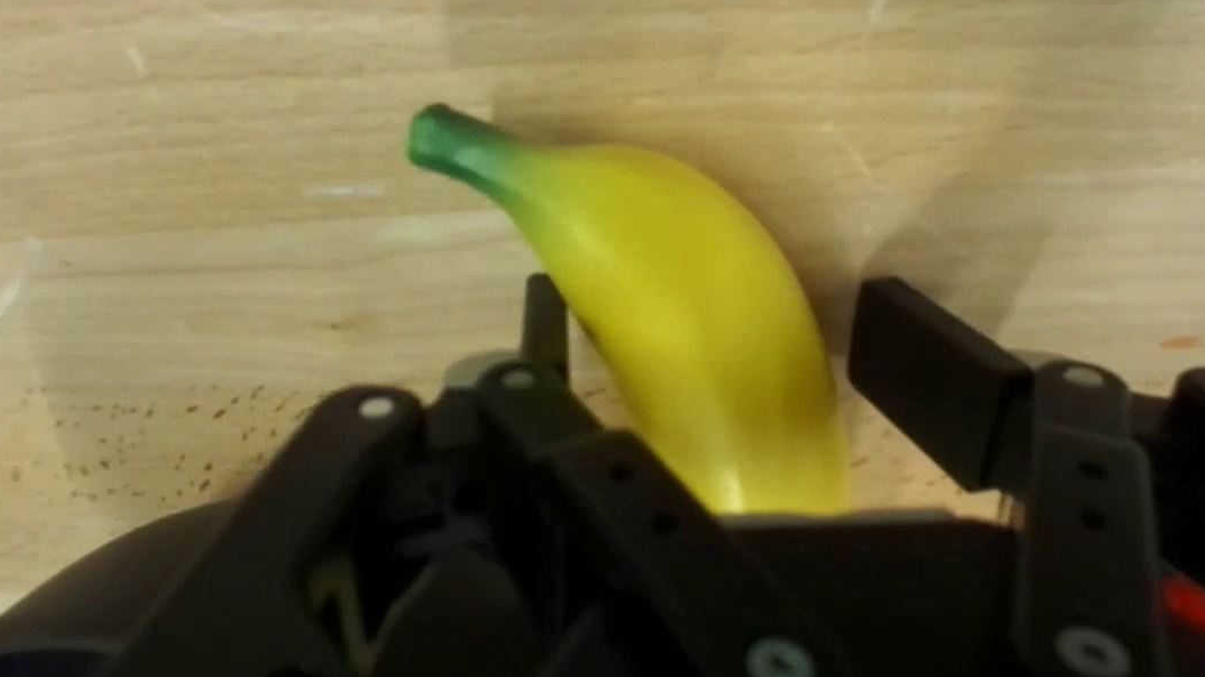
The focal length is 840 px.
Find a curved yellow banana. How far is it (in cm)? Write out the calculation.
Pixel: (669, 270)
Endpoints: (593, 342), (748, 212)
Apparent size = √((748 − 593)² + (342 − 212)²) = 202 px
True size ≈ 3.4 cm
Distance = focal length × true size ÷ apparent size = 840 × 3.4 ÷ 202 = 14.1 cm
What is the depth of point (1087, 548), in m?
0.079
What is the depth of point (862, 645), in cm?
7.6
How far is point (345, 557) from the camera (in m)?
0.095
